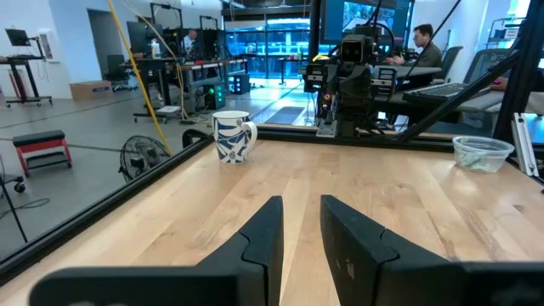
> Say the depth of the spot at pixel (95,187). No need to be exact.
Around 237 cm.
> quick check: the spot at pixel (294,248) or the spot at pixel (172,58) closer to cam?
The spot at pixel (294,248).
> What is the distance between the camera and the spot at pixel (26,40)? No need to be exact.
Around 444 cm.
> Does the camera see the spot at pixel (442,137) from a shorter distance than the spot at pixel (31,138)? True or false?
True.
